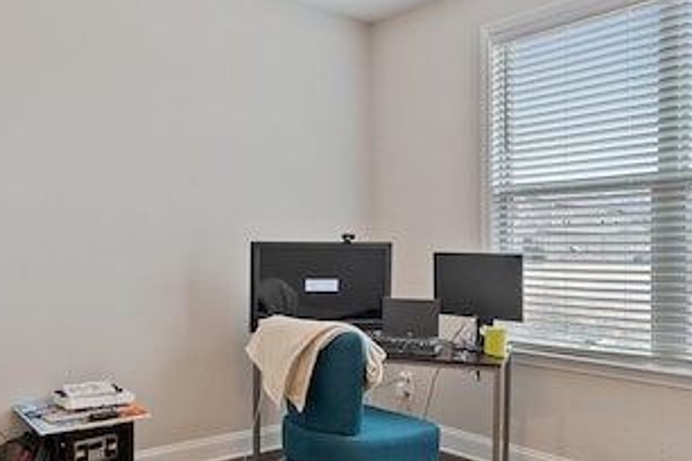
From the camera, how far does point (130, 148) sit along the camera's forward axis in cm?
355

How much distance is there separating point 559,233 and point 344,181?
4.71ft

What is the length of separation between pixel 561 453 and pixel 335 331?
162cm

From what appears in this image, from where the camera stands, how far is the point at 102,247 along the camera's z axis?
3.43 m

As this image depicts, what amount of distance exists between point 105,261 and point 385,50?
2412 millimetres

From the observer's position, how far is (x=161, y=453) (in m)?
3.62

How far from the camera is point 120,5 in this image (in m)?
3.54

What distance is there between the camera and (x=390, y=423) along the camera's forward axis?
318 cm

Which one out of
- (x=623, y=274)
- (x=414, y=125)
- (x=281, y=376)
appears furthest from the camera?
(x=414, y=125)

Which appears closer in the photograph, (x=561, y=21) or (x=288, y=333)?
(x=288, y=333)

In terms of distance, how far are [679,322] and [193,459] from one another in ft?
8.46

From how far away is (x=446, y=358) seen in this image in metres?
3.28

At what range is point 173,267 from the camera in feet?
12.2

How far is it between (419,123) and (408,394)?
1.74 meters

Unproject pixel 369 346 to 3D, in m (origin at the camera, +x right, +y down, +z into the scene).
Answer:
(0.09, 0.51, 2.98)

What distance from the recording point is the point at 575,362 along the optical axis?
3676mm

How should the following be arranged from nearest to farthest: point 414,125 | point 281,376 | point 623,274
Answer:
1. point 281,376
2. point 623,274
3. point 414,125

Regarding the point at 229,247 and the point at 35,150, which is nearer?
the point at 35,150

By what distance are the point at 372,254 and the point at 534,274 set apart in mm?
897

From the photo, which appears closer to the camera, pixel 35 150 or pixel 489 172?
pixel 35 150

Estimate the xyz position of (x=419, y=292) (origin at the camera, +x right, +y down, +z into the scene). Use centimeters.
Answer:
(45, 41, 449)

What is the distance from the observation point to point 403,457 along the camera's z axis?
9.89 ft

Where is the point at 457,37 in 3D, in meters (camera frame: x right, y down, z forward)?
(0.65, -1.16, 4.30)
